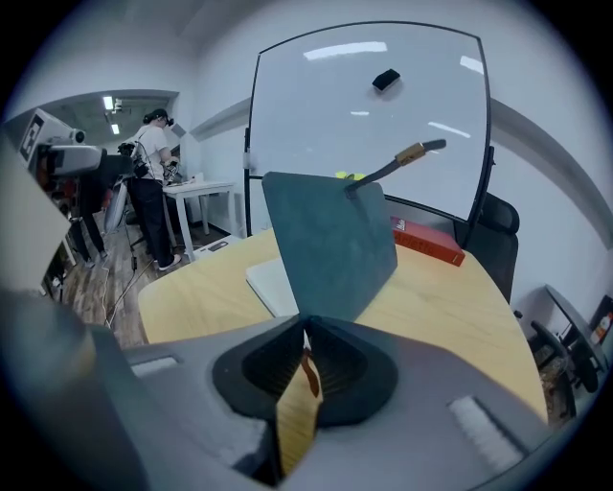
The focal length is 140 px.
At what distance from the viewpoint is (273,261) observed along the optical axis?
22.1cm

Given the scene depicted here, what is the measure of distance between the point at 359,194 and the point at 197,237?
7.592ft

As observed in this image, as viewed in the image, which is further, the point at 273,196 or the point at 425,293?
the point at 425,293

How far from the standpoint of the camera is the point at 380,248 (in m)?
0.180

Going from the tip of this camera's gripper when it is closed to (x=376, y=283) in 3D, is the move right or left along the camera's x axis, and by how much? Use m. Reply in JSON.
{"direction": "right", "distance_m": 0.099}

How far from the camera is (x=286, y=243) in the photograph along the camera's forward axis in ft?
0.350

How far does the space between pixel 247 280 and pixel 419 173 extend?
659mm

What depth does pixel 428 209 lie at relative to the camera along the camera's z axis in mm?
465

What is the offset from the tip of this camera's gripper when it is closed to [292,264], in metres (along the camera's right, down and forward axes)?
(-0.003, -0.040, 0.001)

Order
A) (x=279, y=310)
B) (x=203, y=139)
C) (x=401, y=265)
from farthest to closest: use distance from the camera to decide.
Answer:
1. (x=203, y=139)
2. (x=401, y=265)
3. (x=279, y=310)

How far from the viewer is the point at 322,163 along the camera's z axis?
2.039 feet

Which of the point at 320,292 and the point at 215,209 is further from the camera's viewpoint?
the point at 215,209

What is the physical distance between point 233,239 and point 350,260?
144.0 cm

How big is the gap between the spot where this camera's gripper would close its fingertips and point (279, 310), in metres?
0.050

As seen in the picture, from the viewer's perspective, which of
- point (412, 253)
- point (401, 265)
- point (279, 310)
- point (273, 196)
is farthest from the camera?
point (412, 253)

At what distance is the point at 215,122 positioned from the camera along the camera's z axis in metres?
1.239

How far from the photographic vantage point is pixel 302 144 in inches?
24.85

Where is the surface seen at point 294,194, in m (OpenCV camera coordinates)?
(-0.009, -0.041, 0.112)

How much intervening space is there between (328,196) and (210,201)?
92.02 inches

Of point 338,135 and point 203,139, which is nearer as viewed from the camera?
point 338,135

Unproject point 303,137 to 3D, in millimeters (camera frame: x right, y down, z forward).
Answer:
(-12, -530, 614)

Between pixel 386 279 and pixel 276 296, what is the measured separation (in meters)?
0.159

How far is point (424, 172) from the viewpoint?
0.426 m

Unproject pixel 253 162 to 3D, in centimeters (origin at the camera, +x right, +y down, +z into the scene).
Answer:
(-33.1, -52.9, 81.7)

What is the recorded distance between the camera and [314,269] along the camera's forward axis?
0.117m

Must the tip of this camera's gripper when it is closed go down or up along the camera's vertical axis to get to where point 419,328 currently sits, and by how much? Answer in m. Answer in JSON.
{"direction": "down", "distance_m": 0.048}

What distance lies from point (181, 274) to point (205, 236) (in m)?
2.094
